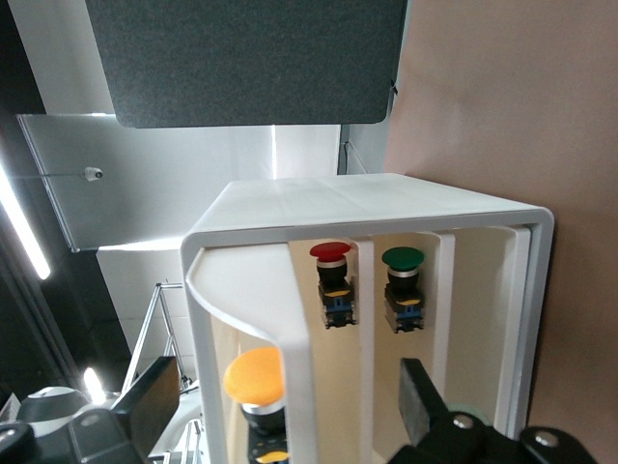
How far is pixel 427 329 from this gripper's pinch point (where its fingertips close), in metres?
0.22

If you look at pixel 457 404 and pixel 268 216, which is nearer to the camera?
pixel 268 216

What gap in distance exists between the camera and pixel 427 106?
0.53 meters

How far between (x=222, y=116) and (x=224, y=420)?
263.2 cm

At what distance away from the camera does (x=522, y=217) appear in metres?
0.29

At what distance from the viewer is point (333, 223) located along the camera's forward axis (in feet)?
0.90

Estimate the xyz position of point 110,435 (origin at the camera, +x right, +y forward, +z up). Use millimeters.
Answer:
(-54, 99, -53)

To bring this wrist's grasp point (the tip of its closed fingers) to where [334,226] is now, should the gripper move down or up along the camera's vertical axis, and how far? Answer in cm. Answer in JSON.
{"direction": "up", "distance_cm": 6.9}

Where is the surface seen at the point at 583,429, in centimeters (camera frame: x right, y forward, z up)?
(20.8, 28.5, -14.8)

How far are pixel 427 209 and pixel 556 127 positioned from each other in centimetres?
12.3

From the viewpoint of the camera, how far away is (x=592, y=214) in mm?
269

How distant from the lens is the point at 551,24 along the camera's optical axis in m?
0.30

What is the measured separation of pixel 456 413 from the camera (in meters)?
0.11

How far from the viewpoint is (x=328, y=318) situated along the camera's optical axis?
35.6cm

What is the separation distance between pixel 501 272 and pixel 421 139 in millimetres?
283

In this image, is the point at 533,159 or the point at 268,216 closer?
the point at 268,216

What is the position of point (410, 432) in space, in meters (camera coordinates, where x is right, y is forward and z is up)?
(0.035, 0.132, -0.070)

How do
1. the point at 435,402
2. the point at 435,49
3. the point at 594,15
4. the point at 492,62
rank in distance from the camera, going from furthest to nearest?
the point at 435,49, the point at 492,62, the point at 594,15, the point at 435,402

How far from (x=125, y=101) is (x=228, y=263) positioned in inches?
107.51

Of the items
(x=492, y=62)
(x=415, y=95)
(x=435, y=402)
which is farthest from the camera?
(x=415, y=95)

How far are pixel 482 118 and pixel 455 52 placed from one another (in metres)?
0.11

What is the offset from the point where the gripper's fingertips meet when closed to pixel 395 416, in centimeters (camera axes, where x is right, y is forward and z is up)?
(10.3, 24.9, -13.7)

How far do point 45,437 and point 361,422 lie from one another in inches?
10.88

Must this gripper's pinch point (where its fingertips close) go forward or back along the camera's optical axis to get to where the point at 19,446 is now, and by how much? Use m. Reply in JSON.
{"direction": "back", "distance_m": 0.068}

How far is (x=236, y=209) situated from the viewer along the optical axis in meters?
0.34

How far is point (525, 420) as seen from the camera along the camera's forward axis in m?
0.35

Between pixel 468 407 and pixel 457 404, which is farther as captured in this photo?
pixel 457 404
